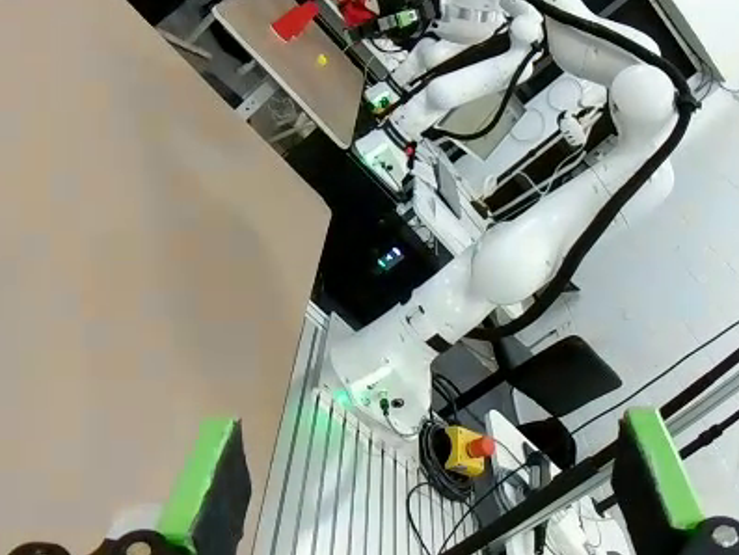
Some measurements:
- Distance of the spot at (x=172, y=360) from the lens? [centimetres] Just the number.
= 61
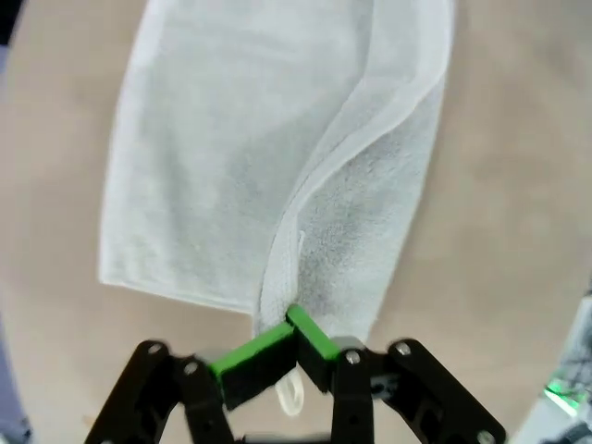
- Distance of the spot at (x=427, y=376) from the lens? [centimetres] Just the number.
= 9
